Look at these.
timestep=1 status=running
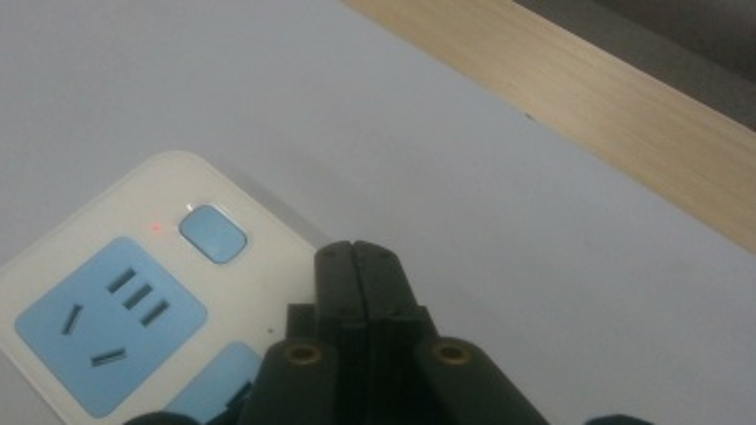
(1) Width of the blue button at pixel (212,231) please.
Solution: approximately 0.011 metres
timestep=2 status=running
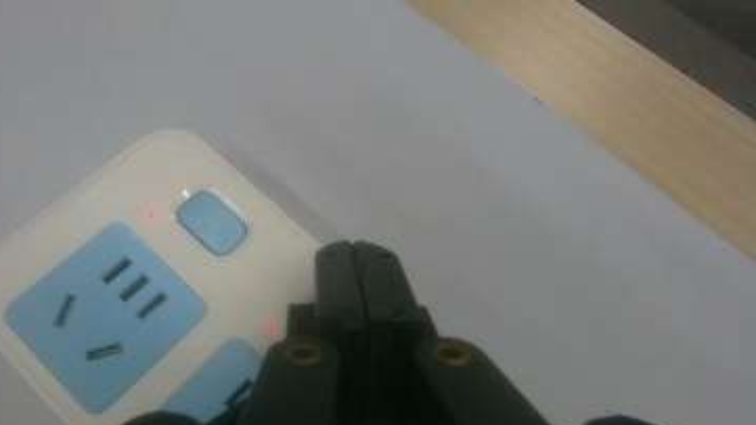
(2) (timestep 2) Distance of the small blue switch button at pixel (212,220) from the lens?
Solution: approximately 0.118 metres
